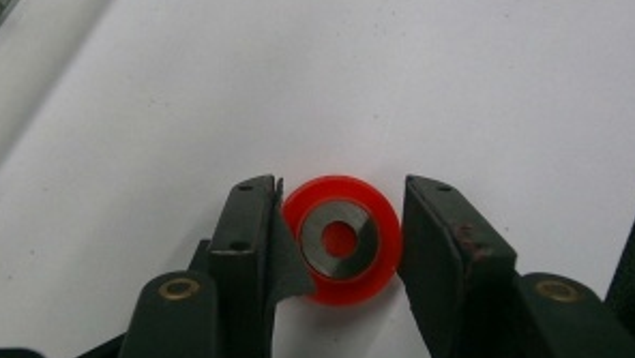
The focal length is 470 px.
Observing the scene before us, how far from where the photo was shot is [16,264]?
0.107 m

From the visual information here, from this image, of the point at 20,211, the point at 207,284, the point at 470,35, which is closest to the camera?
the point at 207,284

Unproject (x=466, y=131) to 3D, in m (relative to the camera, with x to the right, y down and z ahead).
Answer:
(0.039, -0.012, 0.124)

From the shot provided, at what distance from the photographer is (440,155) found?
0.122 metres

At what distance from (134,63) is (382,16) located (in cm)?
6.7

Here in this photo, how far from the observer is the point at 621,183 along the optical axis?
12.4 cm

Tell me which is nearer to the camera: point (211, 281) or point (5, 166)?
point (211, 281)

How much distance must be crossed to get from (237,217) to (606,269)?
0.096 metres

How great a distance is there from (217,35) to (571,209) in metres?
0.102

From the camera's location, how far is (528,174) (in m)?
0.123

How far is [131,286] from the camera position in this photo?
0.108 metres

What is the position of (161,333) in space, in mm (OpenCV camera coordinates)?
(-20, 20, 57)

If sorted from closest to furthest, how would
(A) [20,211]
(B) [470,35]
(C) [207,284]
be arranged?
(C) [207,284] < (A) [20,211] < (B) [470,35]

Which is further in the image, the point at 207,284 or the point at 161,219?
the point at 161,219

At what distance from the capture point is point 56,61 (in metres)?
0.118

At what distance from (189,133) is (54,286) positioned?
4.9cm

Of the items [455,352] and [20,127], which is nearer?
[455,352]

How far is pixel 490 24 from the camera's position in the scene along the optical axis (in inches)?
5.16

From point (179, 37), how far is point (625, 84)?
12.1cm

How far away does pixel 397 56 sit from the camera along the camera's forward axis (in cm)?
12.7

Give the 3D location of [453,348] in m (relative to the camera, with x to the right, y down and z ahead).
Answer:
(0.021, 0.026, 0.072)

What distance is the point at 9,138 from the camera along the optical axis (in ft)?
0.370

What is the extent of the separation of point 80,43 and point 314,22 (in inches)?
2.43
